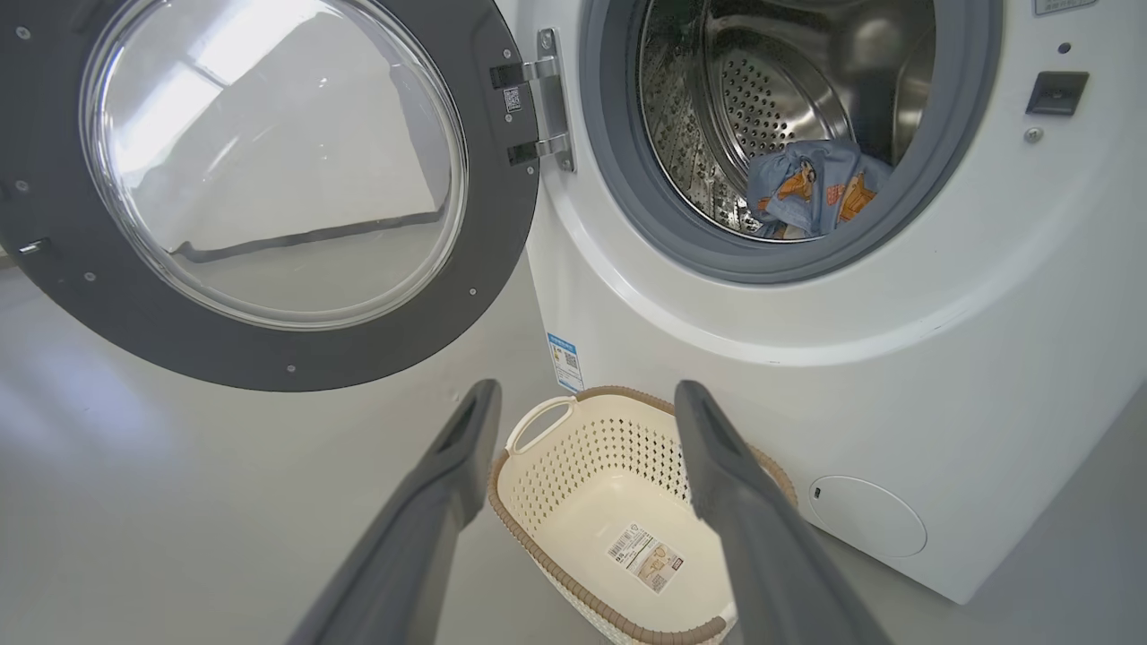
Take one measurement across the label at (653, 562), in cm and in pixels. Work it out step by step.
True size ≈ 7.1 cm
Edges: (620, 536), (672, 577)
Size in pixels = √((672 − 620)² + (577 − 536)²) = 66 px
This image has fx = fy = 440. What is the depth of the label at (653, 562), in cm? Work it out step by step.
Distance = focal length × true size / size in pixels = 440 × 7.1 / 66 = 47.3 cm
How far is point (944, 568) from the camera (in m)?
0.378
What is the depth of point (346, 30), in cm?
32.6
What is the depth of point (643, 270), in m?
0.488
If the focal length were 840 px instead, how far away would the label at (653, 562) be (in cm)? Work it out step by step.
Distance = focal length × true size / size in pixels = 840 × 7.1 / 66 = 90.4 cm
